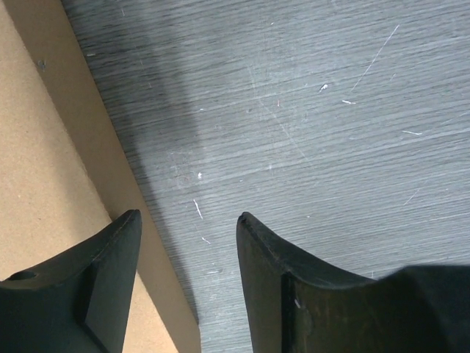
the plain brown corrugated cardboard box at pixel (9, 178) left or right of hand: Left.
the plain brown corrugated cardboard box at pixel (9, 178) z-depth: 122 mm.
